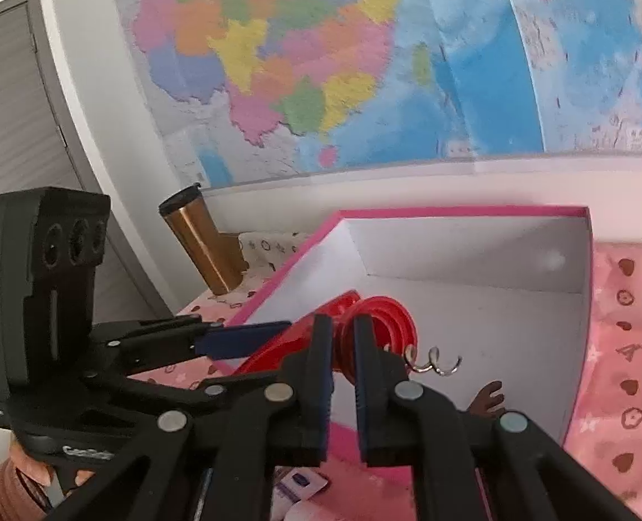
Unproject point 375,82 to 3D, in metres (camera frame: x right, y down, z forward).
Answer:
(0.057, -0.192, 0.332)

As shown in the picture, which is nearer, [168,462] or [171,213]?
[168,462]

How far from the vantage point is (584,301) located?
0.761 feet

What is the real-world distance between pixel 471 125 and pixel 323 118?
0.622 ft

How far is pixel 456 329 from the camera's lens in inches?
12.96

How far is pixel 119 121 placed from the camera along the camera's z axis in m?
0.877

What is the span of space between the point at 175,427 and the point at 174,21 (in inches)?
25.63

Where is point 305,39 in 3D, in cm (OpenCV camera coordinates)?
(-2.2, -26.1, 34.8)

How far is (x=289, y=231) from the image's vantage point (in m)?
0.600

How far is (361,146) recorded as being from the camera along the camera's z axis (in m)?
0.397

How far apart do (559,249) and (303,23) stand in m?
0.374

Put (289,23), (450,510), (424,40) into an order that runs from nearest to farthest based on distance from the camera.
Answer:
(450,510), (424,40), (289,23)

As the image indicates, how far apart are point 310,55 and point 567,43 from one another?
0.939 ft

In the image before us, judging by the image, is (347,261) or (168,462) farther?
(347,261)

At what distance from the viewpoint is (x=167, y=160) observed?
77.4 cm

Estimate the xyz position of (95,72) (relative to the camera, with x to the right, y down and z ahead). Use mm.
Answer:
(-765, -604, 828)

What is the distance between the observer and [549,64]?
0.209m

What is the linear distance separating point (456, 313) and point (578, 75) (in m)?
0.269

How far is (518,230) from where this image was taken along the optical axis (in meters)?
0.287

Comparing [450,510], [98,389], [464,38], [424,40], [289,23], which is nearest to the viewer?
[450,510]

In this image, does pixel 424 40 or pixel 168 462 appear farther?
pixel 424 40

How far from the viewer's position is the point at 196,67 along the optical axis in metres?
0.500

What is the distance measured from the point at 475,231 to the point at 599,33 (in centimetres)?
23.2
